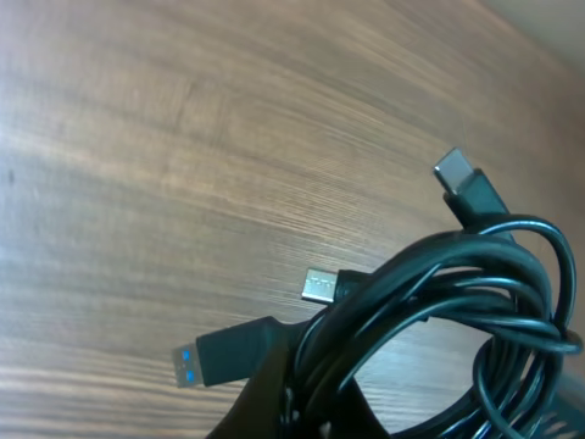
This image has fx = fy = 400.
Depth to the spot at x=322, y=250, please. ~36.4 centimeters.
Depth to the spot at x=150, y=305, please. ~29.3 centimeters.
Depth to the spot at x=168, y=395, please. ~29.0 centimeters.
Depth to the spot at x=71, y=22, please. ~29.9 centimeters.
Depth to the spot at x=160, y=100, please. ~31.9 centimeters.
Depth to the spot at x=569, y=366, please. ~50.1 centimeters.
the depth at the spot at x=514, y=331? ~9.6 centimeters.
